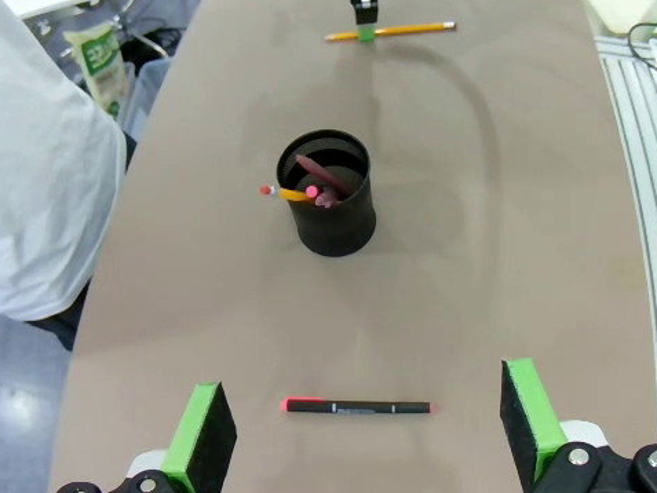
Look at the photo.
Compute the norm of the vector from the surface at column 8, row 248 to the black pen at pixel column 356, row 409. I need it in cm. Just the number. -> 46.3
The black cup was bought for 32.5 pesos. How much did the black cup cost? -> 32.5 pesos
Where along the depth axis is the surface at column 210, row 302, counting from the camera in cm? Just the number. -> 50.0
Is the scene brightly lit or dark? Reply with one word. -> Bright
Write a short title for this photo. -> Robot grippers over a desk with stationery
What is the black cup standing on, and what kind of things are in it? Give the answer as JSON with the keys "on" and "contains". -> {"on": "table", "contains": "pencils or pens"}
